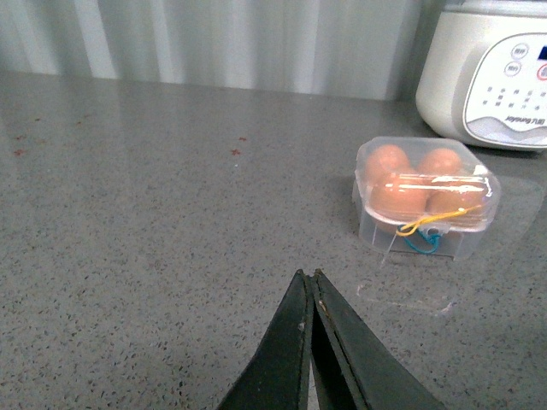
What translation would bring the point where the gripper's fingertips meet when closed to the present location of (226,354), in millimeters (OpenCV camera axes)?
(-34, 59, 87)

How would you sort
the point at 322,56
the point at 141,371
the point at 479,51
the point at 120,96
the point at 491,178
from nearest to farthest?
1. the point at 141,371
2. the point at 491,178
3. the point at 479,51
4. the point at 120,96
5. the point at 322,56

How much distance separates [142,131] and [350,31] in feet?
1.461

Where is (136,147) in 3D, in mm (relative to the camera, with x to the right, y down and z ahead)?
(-172, -79, 428)

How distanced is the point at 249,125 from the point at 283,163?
0.471ft

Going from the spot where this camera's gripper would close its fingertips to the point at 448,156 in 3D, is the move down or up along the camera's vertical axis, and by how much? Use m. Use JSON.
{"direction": "up", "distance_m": 0.068}

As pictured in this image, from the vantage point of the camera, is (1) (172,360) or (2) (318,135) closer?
(1) (172,360)

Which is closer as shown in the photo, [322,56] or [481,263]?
[481,263]

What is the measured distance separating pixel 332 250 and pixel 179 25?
0.619 meters

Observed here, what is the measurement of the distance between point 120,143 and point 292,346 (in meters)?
0.433

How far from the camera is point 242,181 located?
1.199ft

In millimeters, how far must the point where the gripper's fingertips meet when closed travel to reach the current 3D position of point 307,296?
17

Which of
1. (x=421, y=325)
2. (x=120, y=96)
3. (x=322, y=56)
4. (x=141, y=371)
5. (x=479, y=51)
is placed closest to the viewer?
(x=141, y=371)

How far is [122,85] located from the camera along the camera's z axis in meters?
0.710

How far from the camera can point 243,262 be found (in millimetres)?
253

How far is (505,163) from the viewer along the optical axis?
45.1cm

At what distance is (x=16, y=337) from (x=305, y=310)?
0.641ft

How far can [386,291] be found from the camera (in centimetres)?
23.7

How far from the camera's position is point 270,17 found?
2.156ft

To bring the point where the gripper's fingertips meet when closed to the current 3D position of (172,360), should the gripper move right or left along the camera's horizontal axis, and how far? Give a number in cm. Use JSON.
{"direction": "left", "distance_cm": 6.4}

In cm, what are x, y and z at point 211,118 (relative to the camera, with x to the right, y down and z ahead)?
(-9.8, -14.8, 54.8)

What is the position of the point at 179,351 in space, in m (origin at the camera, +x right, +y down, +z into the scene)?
(-0.052, 0.079, 0.189)

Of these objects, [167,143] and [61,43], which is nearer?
[167,143]

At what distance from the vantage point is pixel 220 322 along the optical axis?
206 millimetres

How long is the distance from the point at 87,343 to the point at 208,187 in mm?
191

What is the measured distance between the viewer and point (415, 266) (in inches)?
10.33

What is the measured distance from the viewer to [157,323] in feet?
0.669
